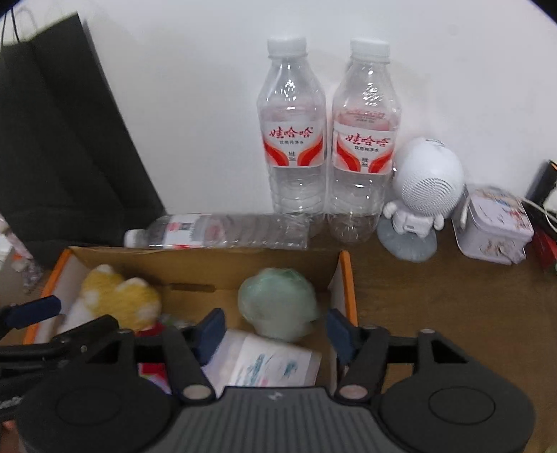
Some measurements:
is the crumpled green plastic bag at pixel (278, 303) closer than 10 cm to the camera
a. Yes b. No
b.
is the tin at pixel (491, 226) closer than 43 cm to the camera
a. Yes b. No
a.
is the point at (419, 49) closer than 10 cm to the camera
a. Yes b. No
b.
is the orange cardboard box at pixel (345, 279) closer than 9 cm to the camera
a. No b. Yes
a.
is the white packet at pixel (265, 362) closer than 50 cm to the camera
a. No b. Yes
b.
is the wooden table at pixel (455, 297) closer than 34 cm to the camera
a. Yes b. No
a.
